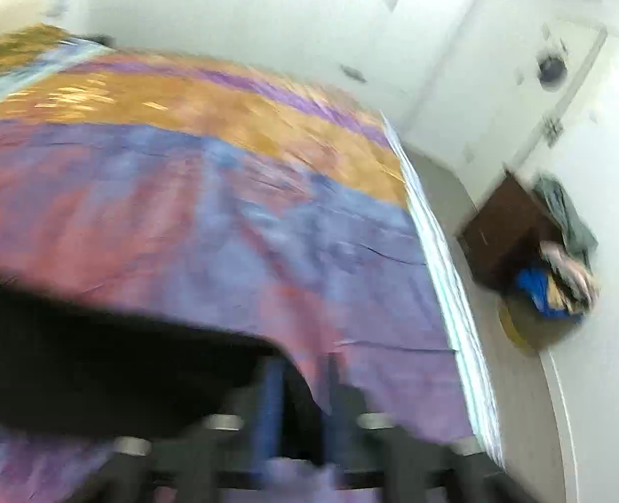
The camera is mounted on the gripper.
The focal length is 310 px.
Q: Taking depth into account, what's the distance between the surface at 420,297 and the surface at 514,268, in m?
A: ~1.28 m
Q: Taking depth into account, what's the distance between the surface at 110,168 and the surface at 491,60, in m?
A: ~2.63 m
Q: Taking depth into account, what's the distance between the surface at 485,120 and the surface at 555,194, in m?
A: ~1.20 m
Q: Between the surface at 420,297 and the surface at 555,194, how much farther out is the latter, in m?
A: ~0.84 m
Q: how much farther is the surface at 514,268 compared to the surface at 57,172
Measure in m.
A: ~0.97 m
